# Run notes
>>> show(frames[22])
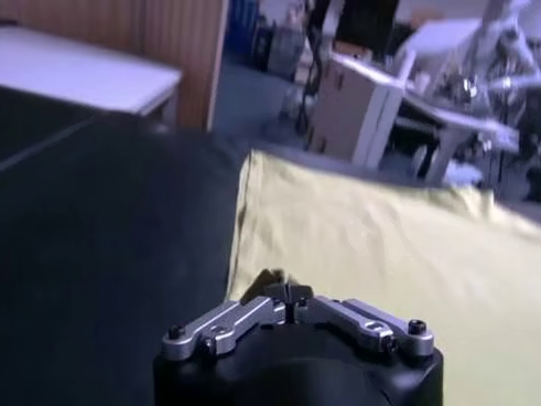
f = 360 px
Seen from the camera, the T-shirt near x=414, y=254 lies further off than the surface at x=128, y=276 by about 0.138 m.
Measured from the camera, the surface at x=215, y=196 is 0.473 m away.
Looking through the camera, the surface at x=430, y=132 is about 3.976 m away.
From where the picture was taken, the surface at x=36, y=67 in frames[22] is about 0.808 m away.
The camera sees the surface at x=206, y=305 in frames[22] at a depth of 0.308 m.
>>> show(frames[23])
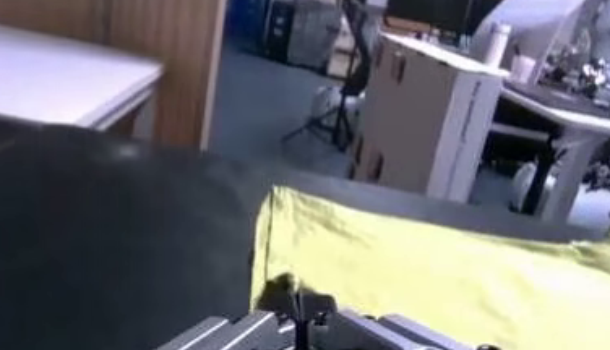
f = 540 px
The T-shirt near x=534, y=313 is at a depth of 0.422 m.
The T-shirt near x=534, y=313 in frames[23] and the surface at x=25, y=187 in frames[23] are 0.430 m apart.
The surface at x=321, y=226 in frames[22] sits 0.462 m from the camera.
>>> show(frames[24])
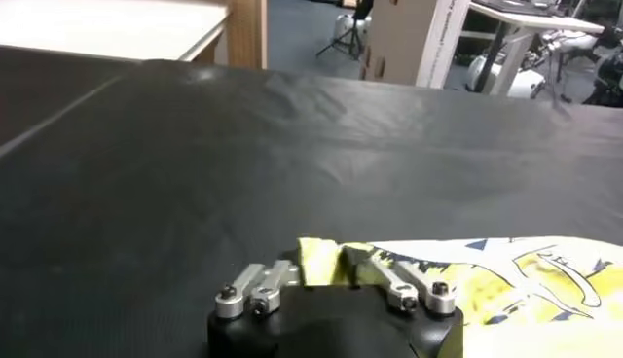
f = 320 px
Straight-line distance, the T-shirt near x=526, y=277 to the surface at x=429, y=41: 1.008 m.
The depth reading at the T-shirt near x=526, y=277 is 0.219 m.
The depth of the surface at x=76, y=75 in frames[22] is 0.831 m.
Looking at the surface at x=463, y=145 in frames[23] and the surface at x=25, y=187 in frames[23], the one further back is the surface at x=463, y=145 in frames[23].
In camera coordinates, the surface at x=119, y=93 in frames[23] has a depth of 0.821 m.
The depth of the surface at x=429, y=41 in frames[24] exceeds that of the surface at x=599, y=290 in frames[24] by 0.830 m.
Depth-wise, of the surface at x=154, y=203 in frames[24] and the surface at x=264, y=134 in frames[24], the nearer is the surface at x=154, y=203 in frames[24].
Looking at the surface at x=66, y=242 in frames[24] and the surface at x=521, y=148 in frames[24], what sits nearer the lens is the surface at x=66, y=242 in frames[24].
